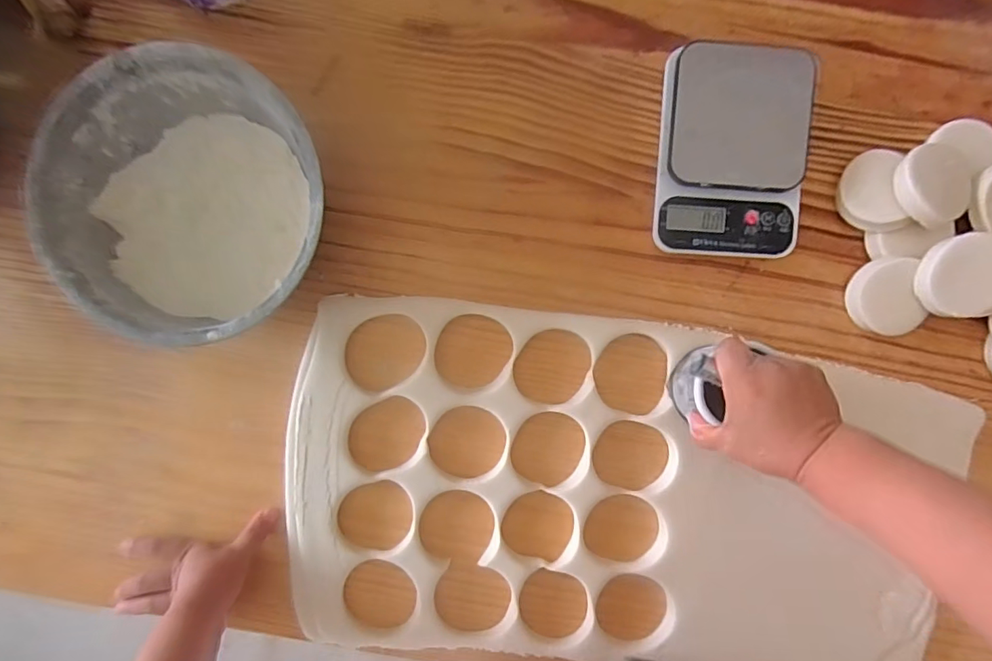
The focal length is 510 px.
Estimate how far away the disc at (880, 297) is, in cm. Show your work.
Edge pixels: (846, 309), (926, 310)
True span ≈ 8.1 cm
Apparent span = √((926 - 846)² + (310 - 309)²) = 80 px
Depth = focal length · true span / apparent span = 510 · 8.1 / 80 = 51.6 cm
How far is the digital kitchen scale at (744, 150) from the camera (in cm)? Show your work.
Edge pixels: (735, 43), (735, 257)
True span ≈ 20.1 cm
Apparent span = 257 - 43 = 214 px
Depth = focal length · true span / apparent span = 510 · 20.1 / 214 = 47.9 cm
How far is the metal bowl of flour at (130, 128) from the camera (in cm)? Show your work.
Edge pixels: (172, 41), (172, 347)
True span ≈ 27.4 cm
Apparent span = 347 - 41 = 306 px
Depth = focal length · true span / apparent span = 510 · 27.4 / 306 = 45.7 cm
